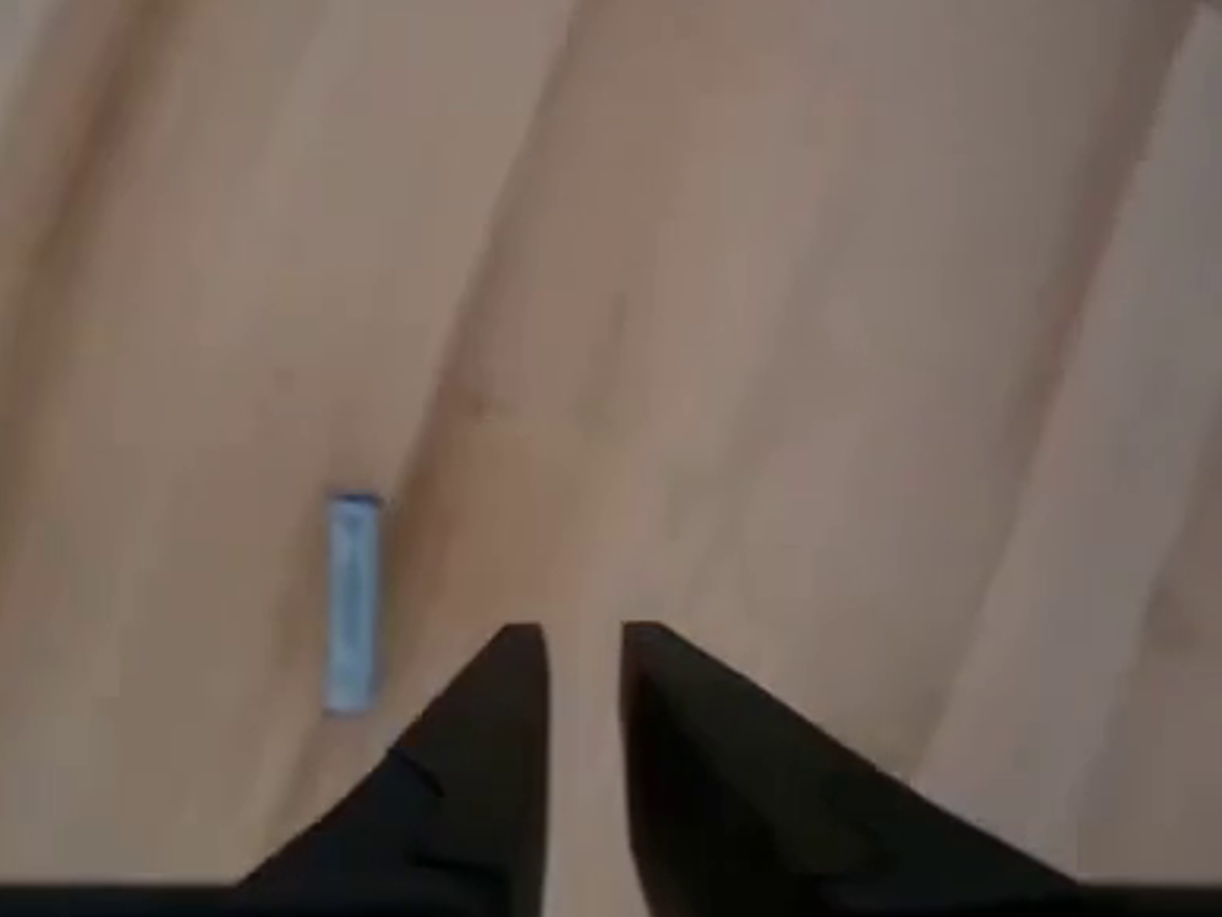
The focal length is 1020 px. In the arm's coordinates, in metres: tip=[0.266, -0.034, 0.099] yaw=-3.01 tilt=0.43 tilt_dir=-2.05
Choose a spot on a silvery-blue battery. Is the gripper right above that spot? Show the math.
Silvery-blue battery: pixel (354, 600)
Spot straight below the gripper: (406, 584)
Gap right in the image ≈ -0.011 m
Gap up in the image ≈ -0.003 m
Image right, in the arm's axes = (cos(yaw), sin(yaw)) = (cos(-3.01), sin(-3.01)) = (-0.991, -0.131)
Image up, in the arm's axes = (-sin(yaw), cos(yaw)) = (0.131, -0.991)
Move = gap right · image right + gap up · image up = -0.011 · (-0.991, -0.131) + (-0.003) · (0.131, -0.991) = (0.011, 0.004) m
Target = tip + move = (0.266, -0.034) + (0.011, 0.004) = (0.277, -0.030) m
Length of the move = √(0.011² + 0.004²) = 0.012 m
Lined up (within 0.02 m)? 0.012 < 0.02, so yes
